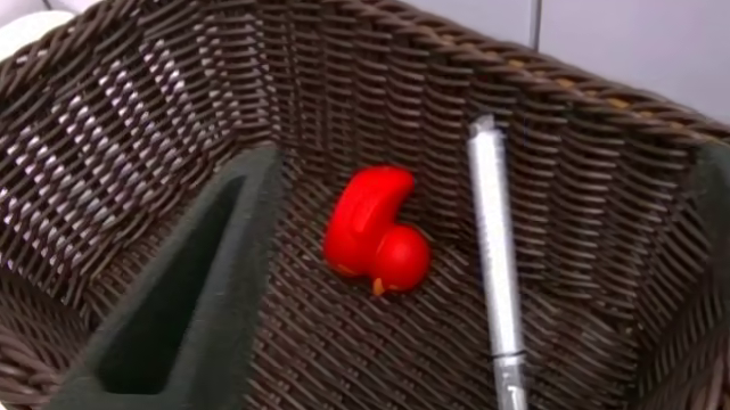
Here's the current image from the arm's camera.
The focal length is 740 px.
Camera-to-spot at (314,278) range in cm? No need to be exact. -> 34 cm
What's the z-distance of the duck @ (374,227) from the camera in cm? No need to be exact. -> 31 cm
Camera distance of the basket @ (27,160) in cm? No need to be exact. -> 32 cm
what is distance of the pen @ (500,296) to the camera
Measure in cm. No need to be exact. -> 29 cm
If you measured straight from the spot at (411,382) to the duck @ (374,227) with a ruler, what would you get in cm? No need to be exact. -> 6 cm
